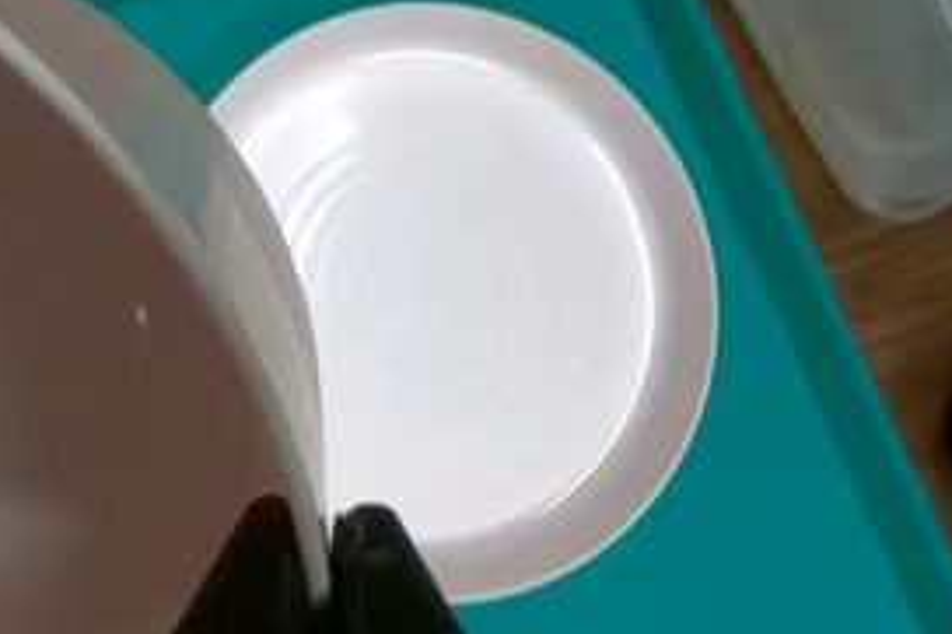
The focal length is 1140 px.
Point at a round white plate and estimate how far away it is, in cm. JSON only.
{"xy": [463, 162], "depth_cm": 38.0}
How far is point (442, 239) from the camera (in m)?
0.376
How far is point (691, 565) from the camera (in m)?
0.378
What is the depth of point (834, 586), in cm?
38.6
